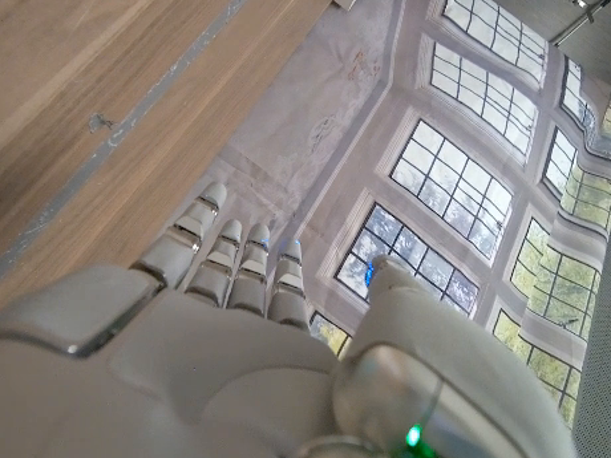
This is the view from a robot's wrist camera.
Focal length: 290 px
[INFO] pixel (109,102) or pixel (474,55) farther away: pixel (474,55)
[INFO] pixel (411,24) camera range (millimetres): 799
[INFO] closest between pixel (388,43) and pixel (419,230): pixel (419,230)
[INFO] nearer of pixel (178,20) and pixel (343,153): pixel (178,20)
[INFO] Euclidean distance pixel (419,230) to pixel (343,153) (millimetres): 206
